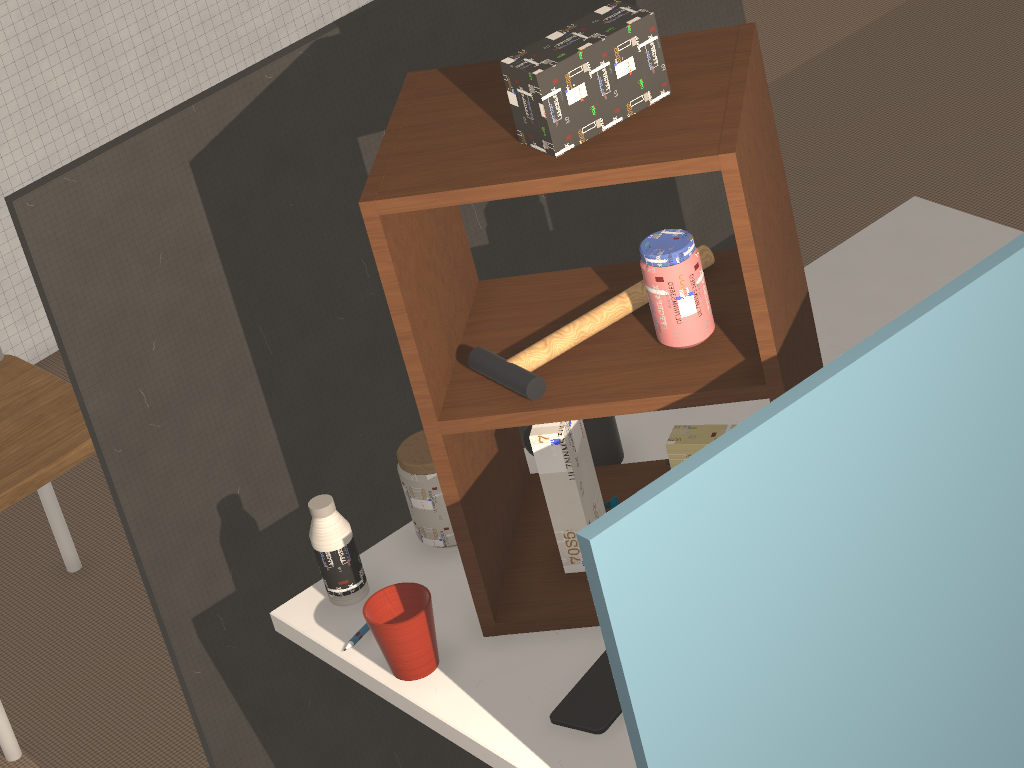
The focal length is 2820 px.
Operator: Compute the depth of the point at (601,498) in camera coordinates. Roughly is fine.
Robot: About 328 centimetres.
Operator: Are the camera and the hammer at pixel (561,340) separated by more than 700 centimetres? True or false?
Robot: False.
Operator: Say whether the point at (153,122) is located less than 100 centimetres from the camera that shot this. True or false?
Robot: False.
